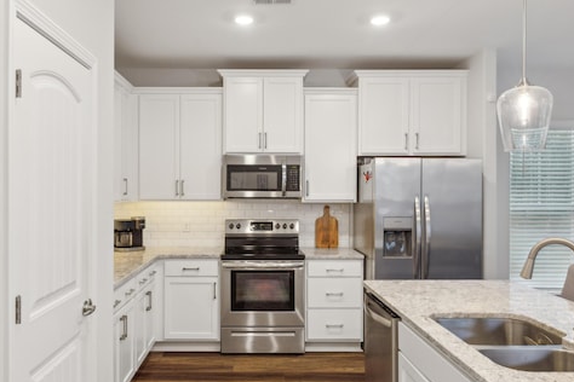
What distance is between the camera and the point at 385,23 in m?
3.51

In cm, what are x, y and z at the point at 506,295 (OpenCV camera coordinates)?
(115, 55, 250)

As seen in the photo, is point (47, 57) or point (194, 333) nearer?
point (47, 57)

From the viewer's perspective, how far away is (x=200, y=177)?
4.34 m

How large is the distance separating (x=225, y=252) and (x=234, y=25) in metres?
1.97

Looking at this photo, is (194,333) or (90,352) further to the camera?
(194,333)

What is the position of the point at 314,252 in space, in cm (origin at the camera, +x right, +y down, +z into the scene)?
(25, 58, 441)

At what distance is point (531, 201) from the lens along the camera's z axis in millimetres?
4911

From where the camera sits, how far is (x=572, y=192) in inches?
194

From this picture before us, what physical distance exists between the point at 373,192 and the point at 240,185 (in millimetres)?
1207

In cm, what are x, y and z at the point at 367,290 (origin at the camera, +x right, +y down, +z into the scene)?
(46, 58, 271)

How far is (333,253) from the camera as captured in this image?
435 cm

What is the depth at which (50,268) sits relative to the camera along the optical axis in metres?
1.62

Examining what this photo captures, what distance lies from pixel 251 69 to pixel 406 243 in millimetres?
2121

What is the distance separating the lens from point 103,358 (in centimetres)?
221

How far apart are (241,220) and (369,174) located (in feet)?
4.21

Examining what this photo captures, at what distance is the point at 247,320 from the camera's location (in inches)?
160

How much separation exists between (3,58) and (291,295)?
3.21m

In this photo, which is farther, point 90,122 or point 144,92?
point 144,92

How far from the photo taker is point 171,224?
464 cm

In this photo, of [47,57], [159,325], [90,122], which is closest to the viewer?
[47,57]

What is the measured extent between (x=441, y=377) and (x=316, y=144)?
291 centimetres

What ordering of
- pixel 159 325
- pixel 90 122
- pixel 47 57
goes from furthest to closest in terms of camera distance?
pixel 159 325, pixel 90 122, pixel 47 57
